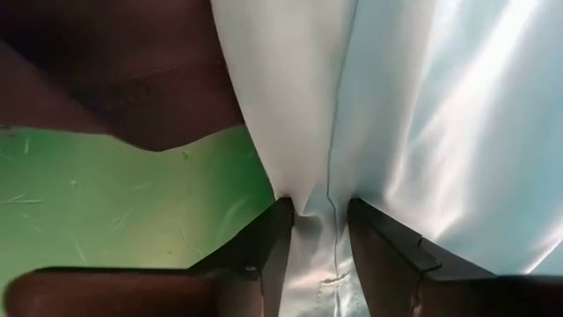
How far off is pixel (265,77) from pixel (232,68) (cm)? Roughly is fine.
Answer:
1
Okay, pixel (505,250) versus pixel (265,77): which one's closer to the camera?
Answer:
pixel (265,77)
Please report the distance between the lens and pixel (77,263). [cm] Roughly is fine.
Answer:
10
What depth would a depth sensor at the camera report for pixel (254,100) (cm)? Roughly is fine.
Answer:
9
